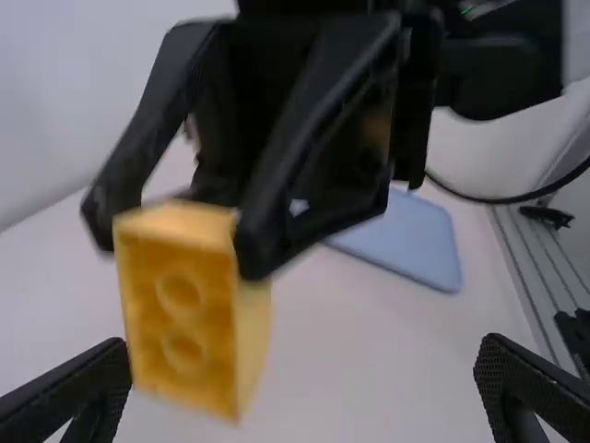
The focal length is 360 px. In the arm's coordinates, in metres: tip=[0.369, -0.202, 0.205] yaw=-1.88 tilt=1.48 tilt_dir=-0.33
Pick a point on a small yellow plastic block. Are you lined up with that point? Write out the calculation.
Small yellow plastic block: at (184, 305)
Going straight down, the gripper lands: below the image
Error right in the image ≈ -0.030 m
Error up in the image ≈ -0.007 m, ignoring height (the point only appears above the landing spot because of the viewpoint)
Image right, in the arm's axes = (cos(yaw), sin(yaw)) = (cos(-1.88), sin(-1.88)) = (-0.304, -0.953)
Image up, in the arm's axes = (-sin(yaw), cos(yaw)) = (0.953, -0.304)
Move = error right × image right + error up × image up = -0.030 × (-0.304, -0.953) + (-0.007) × (0.953, -0.304) = (0.002, 0.031) m
New position = tip + move = (0.369, -0.202) + (0.002, 0.031) = (0.371, -0.171) m
Distance to move = √(0.002² + 0.031²) = 0.031 m
Lined up (within 0.02 m)? 0.031 ≥ 0.02, so no
